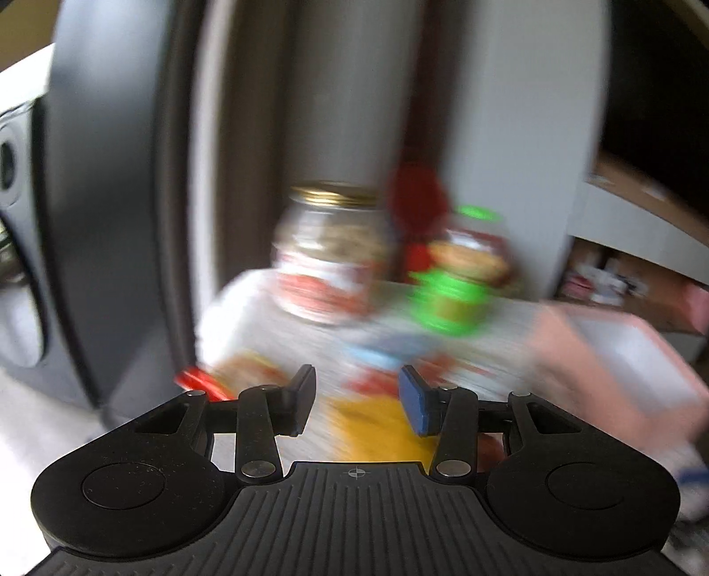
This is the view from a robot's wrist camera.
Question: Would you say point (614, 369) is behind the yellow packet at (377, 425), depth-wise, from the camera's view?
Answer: yes

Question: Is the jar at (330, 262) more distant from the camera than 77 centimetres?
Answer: no

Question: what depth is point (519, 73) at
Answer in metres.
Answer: 0.721

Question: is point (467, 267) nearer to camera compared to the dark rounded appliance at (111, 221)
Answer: yes

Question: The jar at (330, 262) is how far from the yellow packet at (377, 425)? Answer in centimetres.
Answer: 16.9

